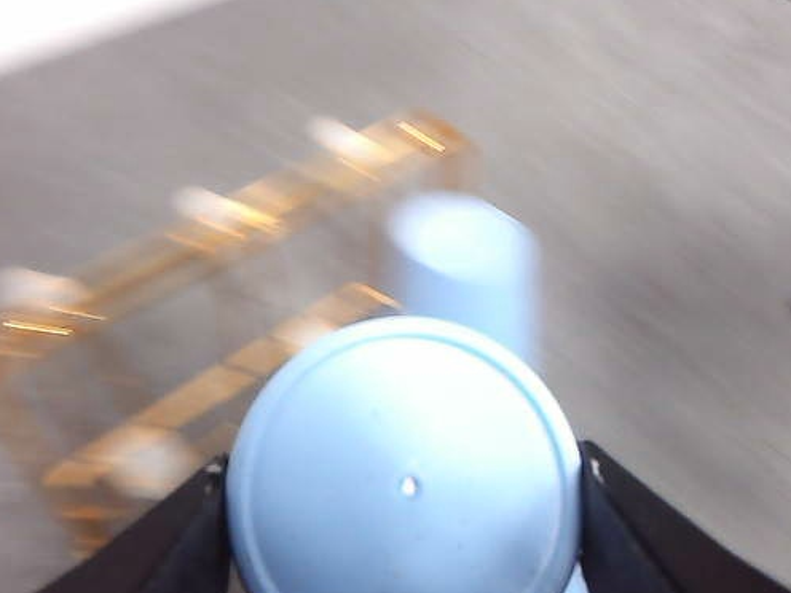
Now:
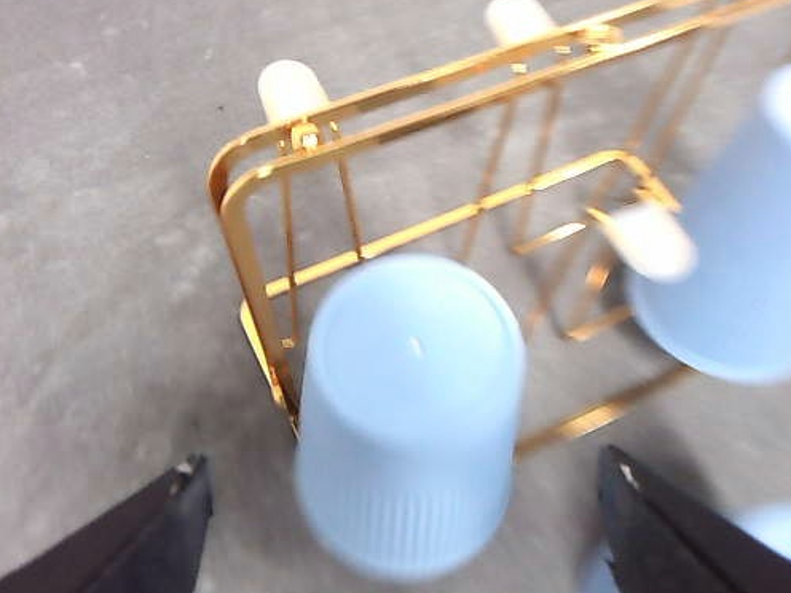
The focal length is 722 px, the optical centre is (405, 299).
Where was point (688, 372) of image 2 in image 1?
hidden
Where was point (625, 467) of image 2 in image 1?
on the gripper
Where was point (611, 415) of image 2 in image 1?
hidden
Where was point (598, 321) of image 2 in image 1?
hidden
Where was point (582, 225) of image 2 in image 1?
hidden
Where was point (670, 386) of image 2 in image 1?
hidden
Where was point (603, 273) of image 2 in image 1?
hidden
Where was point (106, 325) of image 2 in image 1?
out of view
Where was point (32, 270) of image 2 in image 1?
out of view
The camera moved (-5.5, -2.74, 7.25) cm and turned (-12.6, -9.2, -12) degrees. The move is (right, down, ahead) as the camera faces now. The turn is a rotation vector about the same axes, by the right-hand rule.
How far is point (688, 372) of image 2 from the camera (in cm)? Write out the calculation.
Match in image 1: hidden, so can't triangulate
Estimated depth ≈ 35.0 cm
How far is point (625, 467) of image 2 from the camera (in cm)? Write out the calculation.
Match in image 1: it moves with the camera, so can't triangulate
Estimated depth ≈ 11.2 cm
